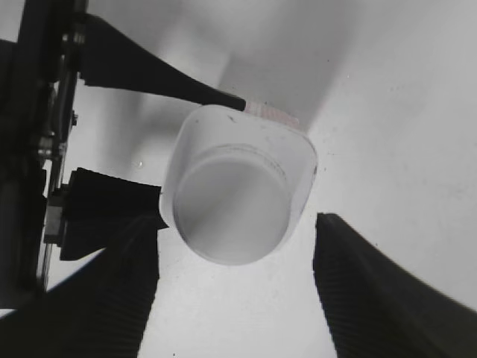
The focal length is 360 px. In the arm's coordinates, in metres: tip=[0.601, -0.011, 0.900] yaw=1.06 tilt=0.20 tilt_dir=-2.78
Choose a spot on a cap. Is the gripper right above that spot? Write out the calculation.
Cap: at (230, 209)
Spot straight below the gripper: (236, 241)
Error right in the picture ≈ -0.002 m
Error up in the picture ≈ 0.012 m
Picture right, in the arm's axes = (cos(yaw), sin(yaw)) = (cos(1.06), sin(1.06)) = (0.489, 0.872)
Picture up, in the arm's axes = (-sin(yaw), cos(yaw)) = (-0.872, 0.489)
Move = error right × picture right + error up × picture up = -0.002 × (0.489, 0.872) + 0.012 × (-0.872, 0.489) = (-0.011, 0.004) m
Target = tip + move = (0.601, -0.011) + (-0.011, 0.004) = (0.590, -0.007) m
Distance to move = √((-0.011)² + 0.004²) = 0.012 m
Lined up (within 0.02 m)? 0.012 < 0.02, so yes
